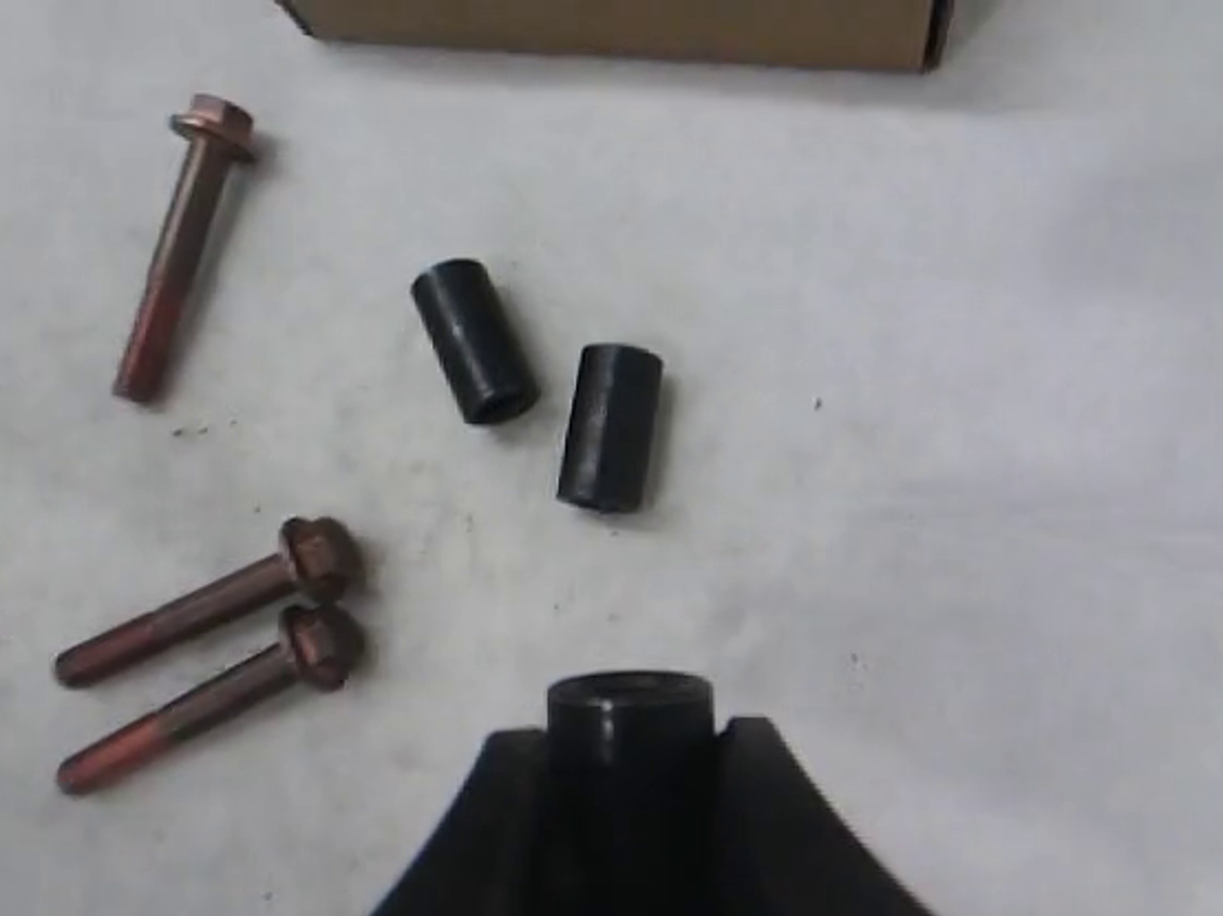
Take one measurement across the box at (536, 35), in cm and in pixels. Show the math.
Actual size ≈ 13.8 cm
Edge pixels: (314, 35), (943, 35)
Size in the image = 943 - 314 = 629 px
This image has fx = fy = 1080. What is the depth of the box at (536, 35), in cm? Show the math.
Depth = focal length * actual size / size in the image = 1080 * 13.8 / 629 = 23.7 cm
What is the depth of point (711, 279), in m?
0.231
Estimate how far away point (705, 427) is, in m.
0.227
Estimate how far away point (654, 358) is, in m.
0.220
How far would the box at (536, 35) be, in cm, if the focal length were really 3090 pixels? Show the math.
Depth = focal length * actual size / size in the image = 3090 * 13.8 / 629 = 67.8 cm
